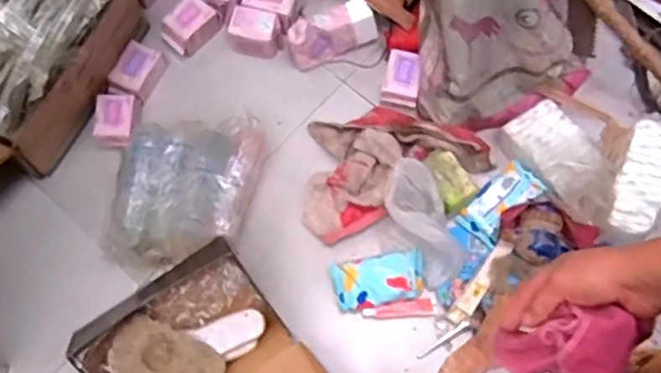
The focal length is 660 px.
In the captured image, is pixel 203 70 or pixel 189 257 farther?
pixel 203 70

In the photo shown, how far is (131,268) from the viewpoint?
4.045ft

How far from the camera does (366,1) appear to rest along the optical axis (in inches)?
53.56

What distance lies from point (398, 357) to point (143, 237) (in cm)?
51.2

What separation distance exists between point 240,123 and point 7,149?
41.7 centimetres

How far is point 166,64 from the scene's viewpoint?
1.365 meters

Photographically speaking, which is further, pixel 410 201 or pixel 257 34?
pixel 257 34

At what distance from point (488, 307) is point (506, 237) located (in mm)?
135

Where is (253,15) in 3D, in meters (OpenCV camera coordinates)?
(-0.157, -0.349, 1.346)

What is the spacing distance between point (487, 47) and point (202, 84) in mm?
562

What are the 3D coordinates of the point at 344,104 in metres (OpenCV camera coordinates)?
(0.029, -0.172, 1.383)

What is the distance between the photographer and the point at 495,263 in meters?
1.243

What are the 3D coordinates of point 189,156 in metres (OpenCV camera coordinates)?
(-0.266, -0.056, 1.246)

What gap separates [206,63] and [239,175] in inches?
11.09

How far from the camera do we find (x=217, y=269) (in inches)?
45.65

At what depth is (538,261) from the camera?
4.030 ft

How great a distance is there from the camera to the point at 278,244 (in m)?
1.295

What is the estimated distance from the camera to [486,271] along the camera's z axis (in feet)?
4.069

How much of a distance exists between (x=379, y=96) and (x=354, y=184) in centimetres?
24.4

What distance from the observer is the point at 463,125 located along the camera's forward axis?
4.158 ft
